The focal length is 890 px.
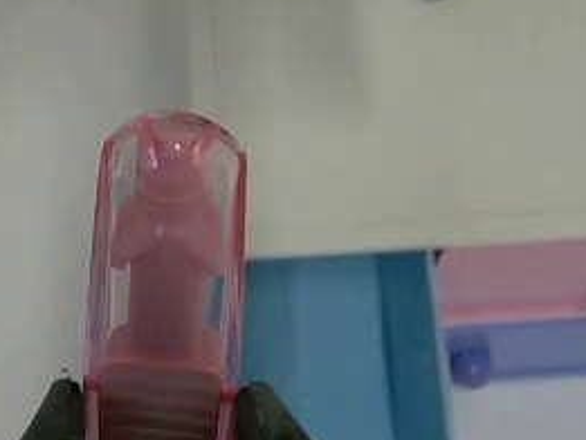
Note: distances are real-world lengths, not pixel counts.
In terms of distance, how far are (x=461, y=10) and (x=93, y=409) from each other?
0.242 m

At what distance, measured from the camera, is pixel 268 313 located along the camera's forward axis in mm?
332

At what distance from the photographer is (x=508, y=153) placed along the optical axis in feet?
0.996

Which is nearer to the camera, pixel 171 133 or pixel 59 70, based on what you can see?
pixel 171 133

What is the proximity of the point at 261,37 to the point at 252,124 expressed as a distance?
37mm

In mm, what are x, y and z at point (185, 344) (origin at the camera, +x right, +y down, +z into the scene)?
(-16, 19, 130)

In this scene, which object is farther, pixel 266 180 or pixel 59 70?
pixel 59 70

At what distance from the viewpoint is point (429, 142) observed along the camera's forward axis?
30.3cm

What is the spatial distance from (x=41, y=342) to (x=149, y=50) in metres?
0.183

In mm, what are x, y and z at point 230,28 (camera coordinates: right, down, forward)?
(-23, -68, 319)

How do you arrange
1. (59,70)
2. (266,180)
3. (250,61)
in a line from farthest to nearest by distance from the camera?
(59,70)
(250,61)
(266,180)

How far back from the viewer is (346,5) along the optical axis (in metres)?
0.327

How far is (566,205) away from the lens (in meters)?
0.296

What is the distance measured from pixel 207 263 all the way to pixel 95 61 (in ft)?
1.298

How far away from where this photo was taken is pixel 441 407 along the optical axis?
10.79 inches

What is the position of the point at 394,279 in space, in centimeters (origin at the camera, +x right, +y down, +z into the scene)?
(3.5, 2.1, 31.9)

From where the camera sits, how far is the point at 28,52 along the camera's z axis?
1.646ft

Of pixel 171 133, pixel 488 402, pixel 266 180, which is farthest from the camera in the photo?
pixel 488 402

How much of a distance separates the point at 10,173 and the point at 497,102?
0.269 metres

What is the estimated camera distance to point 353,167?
0.296 metres

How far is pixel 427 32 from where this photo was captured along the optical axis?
0.323m

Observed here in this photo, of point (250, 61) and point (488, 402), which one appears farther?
point (488, 402)

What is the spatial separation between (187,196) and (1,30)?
422 mm
